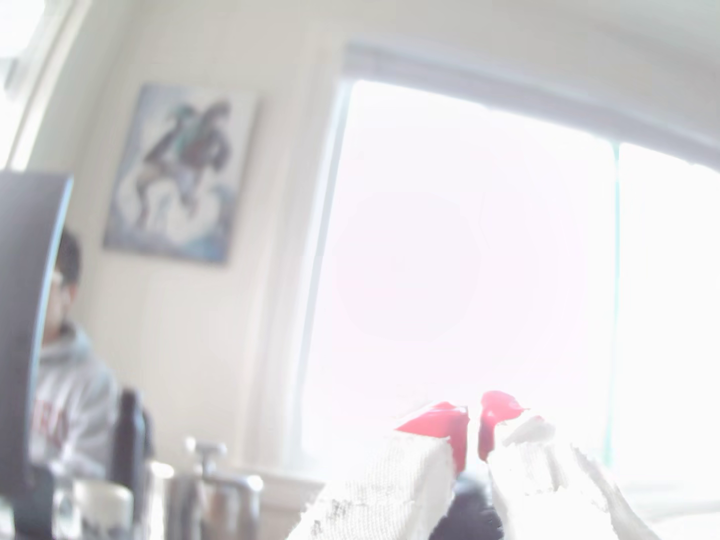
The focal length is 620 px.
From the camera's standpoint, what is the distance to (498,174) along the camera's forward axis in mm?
984

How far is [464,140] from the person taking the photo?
3.233 ft

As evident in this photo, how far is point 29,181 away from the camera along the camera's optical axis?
1.442 feet

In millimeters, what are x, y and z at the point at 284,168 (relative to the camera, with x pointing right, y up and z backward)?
(-113, 149, -894)

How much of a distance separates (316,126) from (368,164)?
0.100 m

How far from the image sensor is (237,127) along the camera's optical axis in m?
0.897

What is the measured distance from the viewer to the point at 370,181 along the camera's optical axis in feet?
3.073

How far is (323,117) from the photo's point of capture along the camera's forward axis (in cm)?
92.5

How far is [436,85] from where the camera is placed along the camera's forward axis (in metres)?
0.982

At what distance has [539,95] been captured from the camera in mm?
1019

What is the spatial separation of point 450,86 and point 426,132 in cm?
9.7

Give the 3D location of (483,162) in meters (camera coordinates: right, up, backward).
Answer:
(0.199, 0.177, -0.982)

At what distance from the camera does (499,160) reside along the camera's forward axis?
988 millimetres

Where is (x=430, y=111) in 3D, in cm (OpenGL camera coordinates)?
(11.2, 26.2, -98.5)
